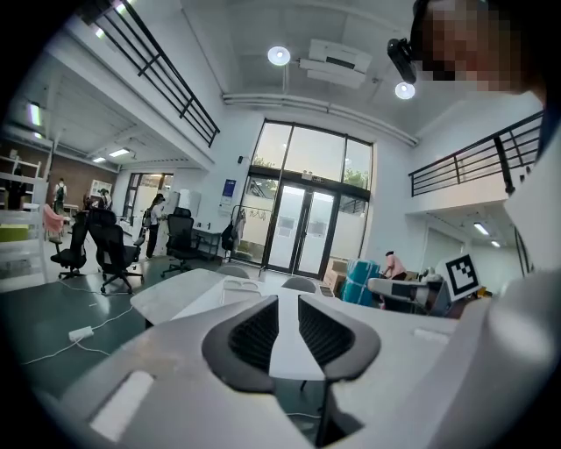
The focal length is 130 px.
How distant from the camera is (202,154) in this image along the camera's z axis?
102.17 inches

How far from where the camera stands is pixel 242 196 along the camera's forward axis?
10.796 feet

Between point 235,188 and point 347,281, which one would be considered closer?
point 347,281

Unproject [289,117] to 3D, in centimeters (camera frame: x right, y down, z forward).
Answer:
(18.7, -313.3, 313.9)

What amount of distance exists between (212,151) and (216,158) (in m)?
0.28

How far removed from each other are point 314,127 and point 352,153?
4.381 feet

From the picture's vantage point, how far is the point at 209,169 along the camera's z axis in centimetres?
305.3

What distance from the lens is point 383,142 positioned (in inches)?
114.73

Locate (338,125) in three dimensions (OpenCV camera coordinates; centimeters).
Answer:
(155.1, -284.2, 299.5)

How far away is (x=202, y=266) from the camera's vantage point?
2.48 metres

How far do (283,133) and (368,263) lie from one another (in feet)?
12.58

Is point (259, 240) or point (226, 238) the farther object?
point (259, 240)

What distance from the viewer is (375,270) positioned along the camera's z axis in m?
2.01

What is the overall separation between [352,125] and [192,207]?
478.9 centimetres

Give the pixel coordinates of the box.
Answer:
[238, 285]

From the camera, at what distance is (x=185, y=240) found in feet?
6.72

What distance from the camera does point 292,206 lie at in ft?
10.77

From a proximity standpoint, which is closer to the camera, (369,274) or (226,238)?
(369,274)
